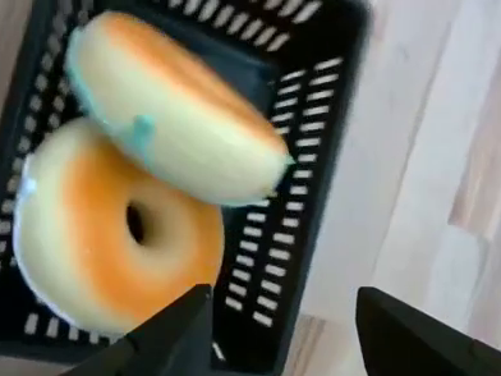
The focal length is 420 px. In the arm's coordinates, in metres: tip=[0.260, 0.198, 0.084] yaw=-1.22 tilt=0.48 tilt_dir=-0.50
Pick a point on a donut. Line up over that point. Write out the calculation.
Donut: at (188, 128)
Spot straight below the gripper: (224, 276)
Gap right in the image ≈ -0.022 m
Gap up in the image ≈ 0.047 m
Image right, in the arm's axes = (cos(yaw), sin(yaw)) = (cos(-1.22), sin(-1.22)) = (0.344, -0.939)
Image up, in the arm's axes = (-sin(yaw), cos(yaw)) = (0.939, 0.344)
Move = gap right × image right + gap up × image up = -0.022 × (0.344, -0.939) + 0.047 × (0.939, 0.344) = (0.037, 0.037) m
New position = tip + move = (0.260, 0.198) + (0.037, 0.037) = (0.297, 0.235) m
Length of the move = √(0.037² + 0.037²) = 0.052 m
Lined up to begin with (within 0.02 m)? 0.052 ≥ 0.02, so no
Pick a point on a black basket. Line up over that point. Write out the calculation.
Black basket: at (279, 45)
Spot straight below the gripper: (224, 276)
Gap right in the image ≈ 0.036 m
Gap up in the image ≈ 0.102 m
Image right, in the arm's axes = (cos(yaw), sin(yaw)) = (cos(-1.22), sin(-1.22)) = (0.344, -0.939)
Image up, in the arm's axes = (-sin(yaw), cos(yaw)) = (0.939, 0.344)
Move = gap right × image right + gap up × image up = 0.036 × (0.344, -0.939) + 0.102 × (0.939, 0.344) = (0.108, 0.001) m
New position = tip + move = (0.260, 0.198) + (0.108, 0.001) = (0.368, 0.199) m
Length of the move = √(0.108² + 0.001²) = 0.108 m
Lined up to begin with (within 0.02 m)? 0.108 ≥ 0.02, so no
